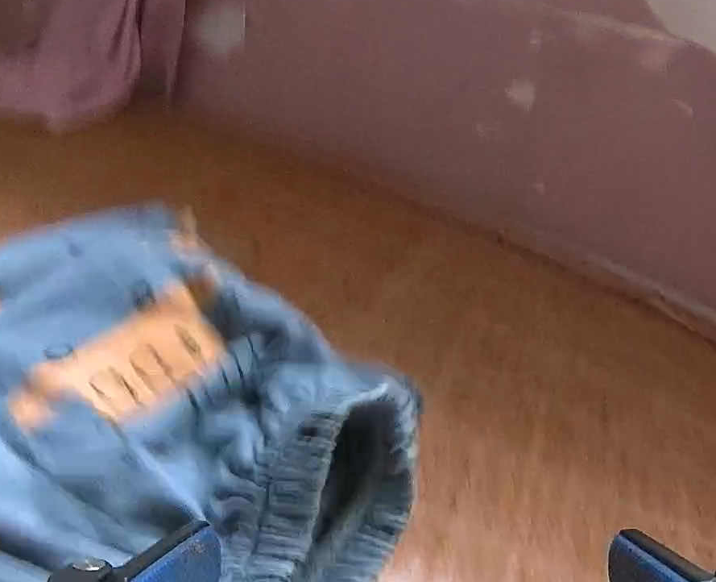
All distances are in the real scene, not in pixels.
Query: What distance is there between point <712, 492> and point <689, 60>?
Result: 431 millimetres
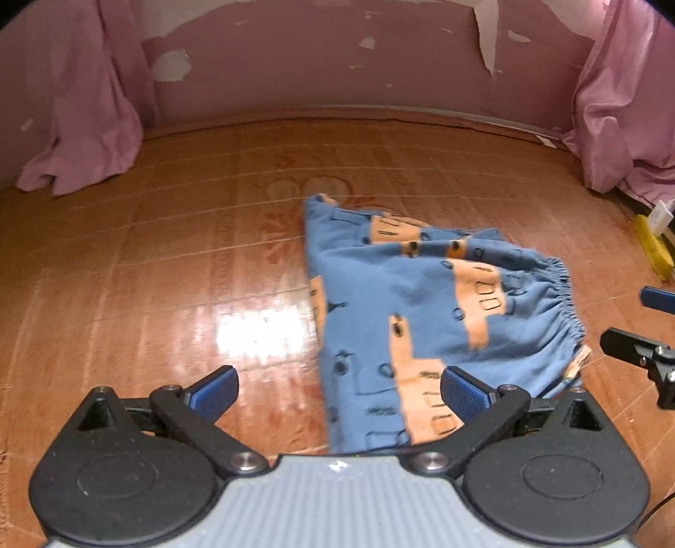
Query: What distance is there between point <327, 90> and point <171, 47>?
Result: 335 millimetres
